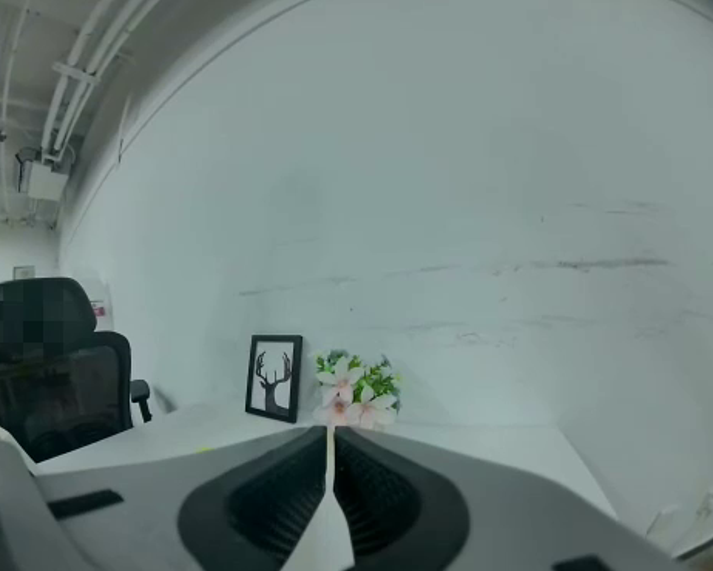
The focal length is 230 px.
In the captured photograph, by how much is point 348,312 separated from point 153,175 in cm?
117.7

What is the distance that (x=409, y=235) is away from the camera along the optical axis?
0.465 m

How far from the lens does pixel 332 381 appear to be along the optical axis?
324 mm

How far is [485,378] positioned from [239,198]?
762 millimetres

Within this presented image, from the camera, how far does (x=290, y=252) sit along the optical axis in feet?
1.821

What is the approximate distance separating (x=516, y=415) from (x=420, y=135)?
599mm

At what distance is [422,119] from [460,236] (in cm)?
27.7

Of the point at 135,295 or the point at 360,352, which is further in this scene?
the point at 135,295

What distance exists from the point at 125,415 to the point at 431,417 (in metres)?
0.864

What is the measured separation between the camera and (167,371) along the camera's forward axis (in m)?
0.747

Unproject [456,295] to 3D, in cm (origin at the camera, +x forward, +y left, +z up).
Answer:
(43.0, -18.8, -1.7)

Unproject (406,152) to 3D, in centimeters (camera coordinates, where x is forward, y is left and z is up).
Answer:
(47.2, -11.1, 28.6)

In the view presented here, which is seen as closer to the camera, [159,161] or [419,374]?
[419,374]

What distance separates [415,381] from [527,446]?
9.50 inches

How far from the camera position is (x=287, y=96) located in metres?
0.581

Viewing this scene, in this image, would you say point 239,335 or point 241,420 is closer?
point 241,420

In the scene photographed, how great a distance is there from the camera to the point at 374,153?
0.495 metres

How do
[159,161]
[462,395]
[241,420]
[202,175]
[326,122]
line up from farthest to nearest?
[159,161], [202,175], [326,122], [241,420], [462,395]

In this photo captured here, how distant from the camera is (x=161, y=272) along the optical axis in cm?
77.0

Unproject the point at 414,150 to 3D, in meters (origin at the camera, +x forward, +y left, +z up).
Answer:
(0.466, -0.126, 0.287)

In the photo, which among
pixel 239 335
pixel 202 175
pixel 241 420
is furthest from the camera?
pixel 202 175

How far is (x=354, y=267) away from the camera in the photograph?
0.500 metres

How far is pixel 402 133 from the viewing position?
476 mm
